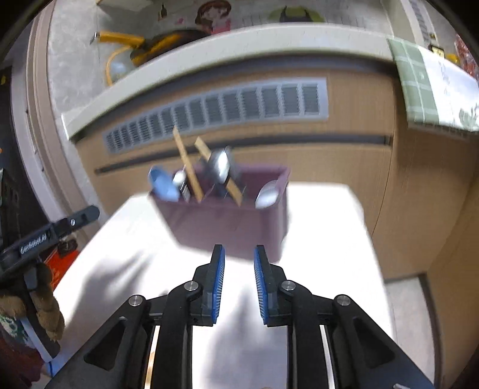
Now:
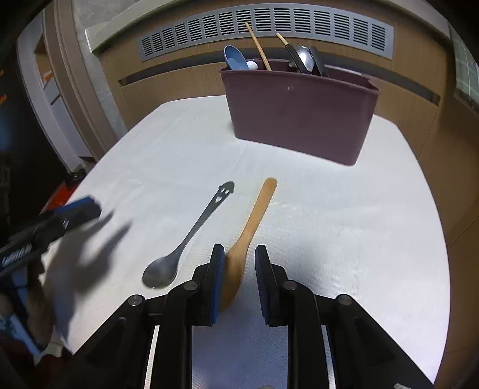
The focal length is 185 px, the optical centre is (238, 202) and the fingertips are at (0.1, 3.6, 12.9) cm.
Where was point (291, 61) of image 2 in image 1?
[209, 173]
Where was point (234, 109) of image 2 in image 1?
[170, 225]
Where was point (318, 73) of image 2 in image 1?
[232, 181]
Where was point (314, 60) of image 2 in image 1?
[229, 167]
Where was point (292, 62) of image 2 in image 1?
[210, 175]
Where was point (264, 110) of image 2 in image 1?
[189, 229]
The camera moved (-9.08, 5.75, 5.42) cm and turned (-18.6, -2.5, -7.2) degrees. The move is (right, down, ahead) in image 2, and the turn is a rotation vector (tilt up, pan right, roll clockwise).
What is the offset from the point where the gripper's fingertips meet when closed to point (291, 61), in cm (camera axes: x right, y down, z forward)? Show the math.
Same point in image 1: (209, 173)
Lens distortion: too large to triangulate
Depth by eye ≈ 18.4 cm
Right of the camera ≈ 7.1 cm
Down from the camera ≈ -18.8 cm
Offset = (right, down, depth) - fingertips = (7.1, -18.8, 18.4) - (0.1, 3.6, 12.9) = (7.0, -22.4, 5.5) cm
Is that point where the fingertips would close? no
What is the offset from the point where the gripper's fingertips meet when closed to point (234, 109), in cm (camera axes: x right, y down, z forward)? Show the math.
Same point in image 1: (170, 225)
Lens distortion: too large to triangulate
Depth by eye ≈ 22.3 cm
Right of the camera ≈ -0.5 cm
Down from the camera ≈ -12.3 cm
Offset = (right, down, depth) - fingertips = (-0.5, -12.3, 22.3) - (0.1, 3.6, 12.9) = (-0.6, -15.9, 9.4) cm
Is that point where the fingertips would close? no
